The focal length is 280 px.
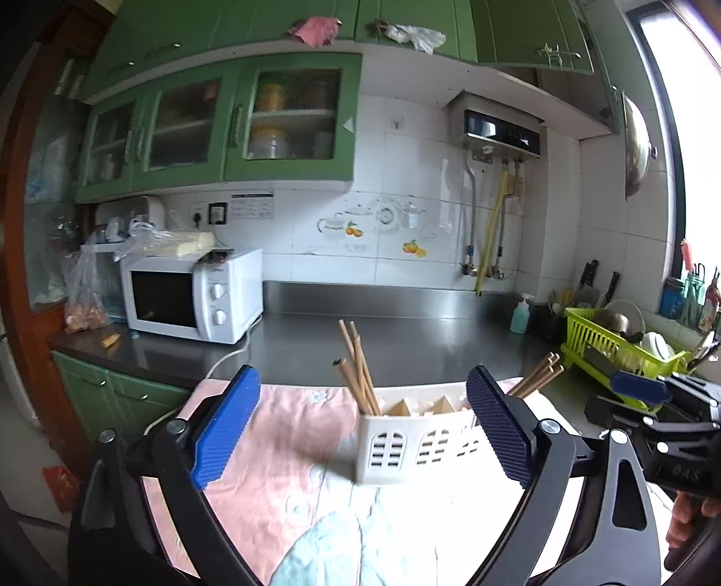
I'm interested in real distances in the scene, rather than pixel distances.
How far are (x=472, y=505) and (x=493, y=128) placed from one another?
3.528 feet

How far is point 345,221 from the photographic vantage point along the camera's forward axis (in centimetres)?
103.3

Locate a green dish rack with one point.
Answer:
(613, 347)

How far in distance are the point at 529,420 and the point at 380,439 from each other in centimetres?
27.5

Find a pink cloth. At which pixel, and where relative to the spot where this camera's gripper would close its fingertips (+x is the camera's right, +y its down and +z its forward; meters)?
(280, 455), offset (-0.132, 0.225, 0.240)

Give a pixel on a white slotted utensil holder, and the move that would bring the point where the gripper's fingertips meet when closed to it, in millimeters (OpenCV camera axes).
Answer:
[418,443], offset (71, 159, 181)

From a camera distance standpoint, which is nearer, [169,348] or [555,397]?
[555,397]

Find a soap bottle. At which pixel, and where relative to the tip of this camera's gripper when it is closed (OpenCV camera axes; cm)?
[520, 310], offset (63.2, 4.3, 86.4)

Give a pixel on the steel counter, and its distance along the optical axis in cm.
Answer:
[405,342], 88.5 cm

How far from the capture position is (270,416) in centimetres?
46.2

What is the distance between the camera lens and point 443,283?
1130mm

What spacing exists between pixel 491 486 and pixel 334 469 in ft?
0.808

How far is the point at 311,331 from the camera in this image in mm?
913

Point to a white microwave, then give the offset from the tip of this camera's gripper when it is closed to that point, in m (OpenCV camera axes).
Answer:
[194,293], offset (-0.463, -0.029, 0.533)

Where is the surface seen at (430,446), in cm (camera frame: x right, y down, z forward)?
(8.8, 20.2, 31.6)

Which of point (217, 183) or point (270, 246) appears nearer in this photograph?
point (217, 183)

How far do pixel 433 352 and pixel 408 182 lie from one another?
640 mm

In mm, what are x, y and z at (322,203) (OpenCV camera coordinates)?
(-154, -331, 1006)

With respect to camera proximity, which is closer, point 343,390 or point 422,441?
point 422,441

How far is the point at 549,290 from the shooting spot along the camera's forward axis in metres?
1.007

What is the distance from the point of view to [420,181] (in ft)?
3.329

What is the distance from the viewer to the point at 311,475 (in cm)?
34.1

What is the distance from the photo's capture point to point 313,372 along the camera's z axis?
25.87 inches
